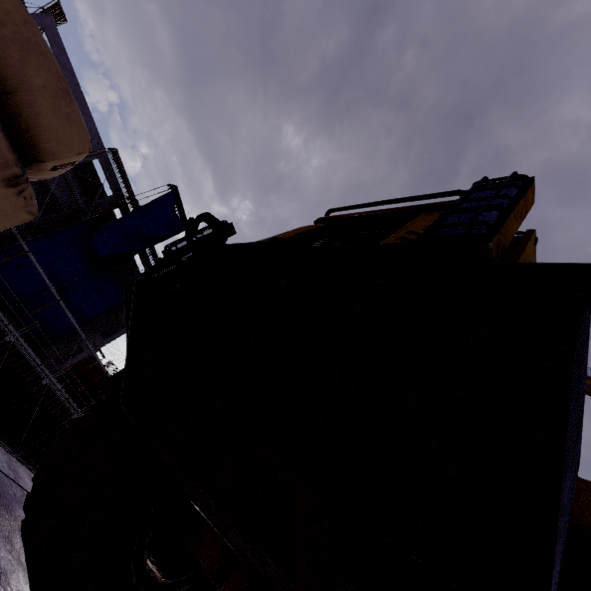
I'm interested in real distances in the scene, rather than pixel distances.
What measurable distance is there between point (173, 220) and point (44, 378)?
16.1m

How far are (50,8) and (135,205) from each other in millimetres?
19684

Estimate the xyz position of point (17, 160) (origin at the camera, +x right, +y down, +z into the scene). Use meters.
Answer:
(-0.65, -0.31, 0.72)

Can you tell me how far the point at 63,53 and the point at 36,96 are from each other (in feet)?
98.2

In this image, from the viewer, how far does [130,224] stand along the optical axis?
1033 inches

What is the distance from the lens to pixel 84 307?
2576 centimetres

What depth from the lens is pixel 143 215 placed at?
2685cm

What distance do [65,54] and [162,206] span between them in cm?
1150

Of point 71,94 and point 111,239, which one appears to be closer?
point 71,94

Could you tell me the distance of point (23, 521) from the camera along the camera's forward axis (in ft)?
7.50

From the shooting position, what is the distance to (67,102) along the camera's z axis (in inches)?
31.6

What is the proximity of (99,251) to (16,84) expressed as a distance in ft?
93.7

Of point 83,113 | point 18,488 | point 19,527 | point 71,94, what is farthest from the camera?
point 83,113

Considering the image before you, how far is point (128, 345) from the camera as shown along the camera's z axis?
1.90m

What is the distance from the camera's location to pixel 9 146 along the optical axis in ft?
2.29

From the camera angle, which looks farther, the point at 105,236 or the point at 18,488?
the point at 105,236

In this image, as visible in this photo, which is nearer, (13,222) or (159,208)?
(13,222)

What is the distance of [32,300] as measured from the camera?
22.8m

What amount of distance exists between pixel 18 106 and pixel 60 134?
0.09 meters

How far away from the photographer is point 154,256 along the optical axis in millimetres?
30082

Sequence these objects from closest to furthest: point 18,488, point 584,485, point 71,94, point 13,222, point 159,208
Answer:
point 13,222, point 71,94, point 584,485, point 18,488, point 159,208

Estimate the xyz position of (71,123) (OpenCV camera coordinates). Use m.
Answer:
(-0.59, -0.45, 0.82)

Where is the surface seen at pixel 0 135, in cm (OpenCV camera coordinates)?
(-65, -35, 68)
